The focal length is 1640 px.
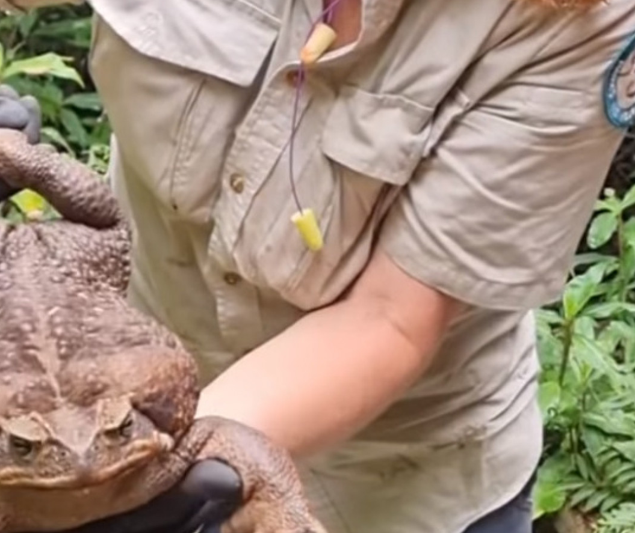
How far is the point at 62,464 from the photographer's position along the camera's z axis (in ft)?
4.67

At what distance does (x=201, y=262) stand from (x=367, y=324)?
0.31m

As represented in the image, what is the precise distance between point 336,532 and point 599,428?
5.89 ft

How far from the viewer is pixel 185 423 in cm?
158

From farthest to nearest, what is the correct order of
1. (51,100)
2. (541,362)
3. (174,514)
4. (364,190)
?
(51,100), (541,362), (364,190), (174,514)

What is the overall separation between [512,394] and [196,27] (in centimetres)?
66

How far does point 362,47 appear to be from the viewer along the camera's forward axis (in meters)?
1.84

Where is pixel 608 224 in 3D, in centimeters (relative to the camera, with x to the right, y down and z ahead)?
(70, -10, 398)

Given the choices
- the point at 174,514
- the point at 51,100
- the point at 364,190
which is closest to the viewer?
the point at 174,514

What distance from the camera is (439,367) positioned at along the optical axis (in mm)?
2068

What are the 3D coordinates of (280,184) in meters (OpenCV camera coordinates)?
(-0.04, -0.10, 1.92)

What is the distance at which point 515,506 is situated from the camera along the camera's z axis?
2.22 m

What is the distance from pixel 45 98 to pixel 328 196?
9.66ft

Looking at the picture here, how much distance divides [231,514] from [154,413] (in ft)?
0.61

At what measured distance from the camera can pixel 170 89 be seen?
1951 millimetres

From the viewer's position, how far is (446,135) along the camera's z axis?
1.85 m

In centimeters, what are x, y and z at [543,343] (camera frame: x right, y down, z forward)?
(54, 18, 392)

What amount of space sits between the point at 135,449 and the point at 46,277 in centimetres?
26

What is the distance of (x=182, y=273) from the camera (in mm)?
2111

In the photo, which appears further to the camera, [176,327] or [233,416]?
[176,327]

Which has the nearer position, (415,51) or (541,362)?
(415,51)

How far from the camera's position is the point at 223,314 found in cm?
206
